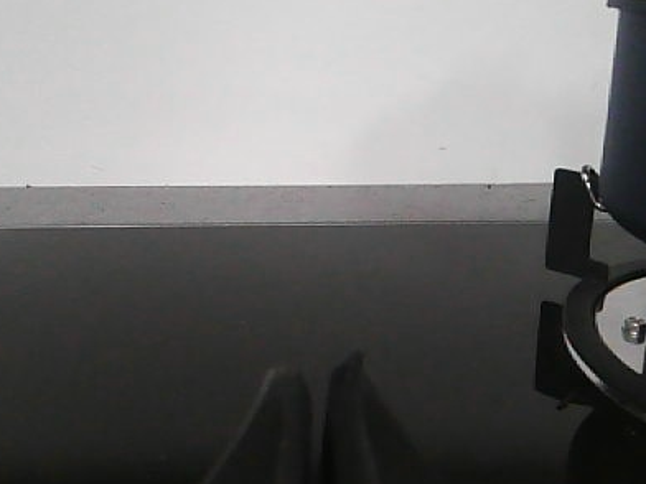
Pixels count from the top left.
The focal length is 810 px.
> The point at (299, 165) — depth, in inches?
Roughly 22.2 inches from the viewpoint.
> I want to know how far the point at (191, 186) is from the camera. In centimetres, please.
Maybe 56.6 centimetres.
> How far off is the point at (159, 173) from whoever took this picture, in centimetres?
Depth: 56.4 centimetres.
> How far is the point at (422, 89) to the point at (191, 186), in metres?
~0.173 metres
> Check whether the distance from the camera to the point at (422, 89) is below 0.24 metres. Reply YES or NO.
NO.
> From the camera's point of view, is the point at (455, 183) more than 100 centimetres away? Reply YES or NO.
NO.
